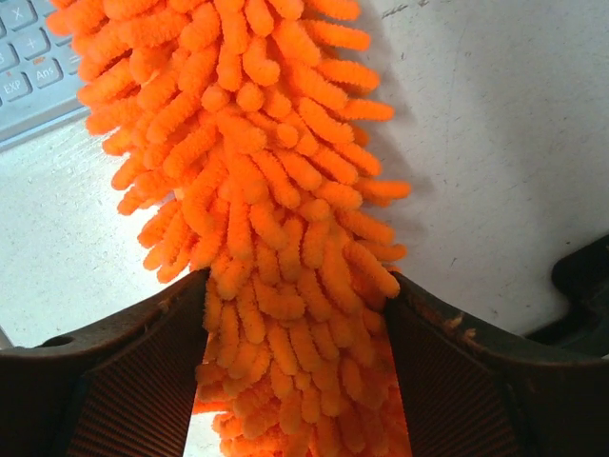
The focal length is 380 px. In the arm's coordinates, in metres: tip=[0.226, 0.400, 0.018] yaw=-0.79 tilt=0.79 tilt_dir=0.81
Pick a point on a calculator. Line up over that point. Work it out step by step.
Calculator: pixel (41, 83)
Where the gripper would land: (299, 276)
Error right in the picture ~ -0.094 m
Error up in the picture ~ 0.071 m
Picture right, in the arm's axes = (cos(yaw), sin(yaw)) = (cos(-0.79), sin(-0.79)) = (0.704, -0.710)
Picture up, in the arm's axes = (-sin(yaw), cos(yaw)) = (0.710, 0.704)
Move = error right * picture right + error up * picture up = -0.094 * (0.704, -0.710) + 0.071 * (0.710, 0.704) = (-0.016, 0.117) m
New position = tip + move = (0.226, 0.400) + (-0.016, 0.117) = (0.210, 0.517) m
Distance to move = sqrt((-0.016)**2 + 0.117**2) = 0.118 m
Lined up already (within 0.02 m)? 0.118 >= 0.02, so no
